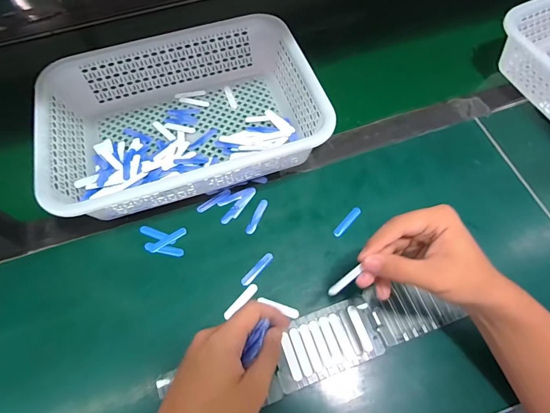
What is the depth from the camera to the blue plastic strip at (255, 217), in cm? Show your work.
Edges: (265, 199), (248, 234)
Real size across the view ≈ 5.2 cm
Apparent size = √((265 - 248)² + (234 - 199)²) = 39 px
Focal length ≈ 340 px
Depth = focal length × real size / apparent size = 340 × 5.2 / 39 = 45.3 cm
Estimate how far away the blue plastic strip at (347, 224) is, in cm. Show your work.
Edges: (359, 207), (334, 236)
Real size across the view ≈ 5.0 cm
Apparent size = √((359 - 334)² + (236 - 207)²) = 38 px
Depth = focal length × real size / apparent size = 340 × 5.0 / 38 = 44.7 cm
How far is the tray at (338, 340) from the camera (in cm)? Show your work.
Edges: (278, 377), (379, 335)
Real size across the view ≈ 12.2 cm
Apparent size = √((379 - 278)² + (377 - 335)²) = 109 px
Depth = focal length × real size / apparent size = 340 × 12.2 / 109 = 38.1 cm
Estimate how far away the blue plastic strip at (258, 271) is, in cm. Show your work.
Edges: (271, 253), (242, 285)
Real size across the view ≈ 5.3 cm
Apparent size = √((271 - 242)² + (285 - 253)²) = 43 px
Depth = focal length × real size / apparent size = 340 × 5.3 / 43 = 41.9 cm
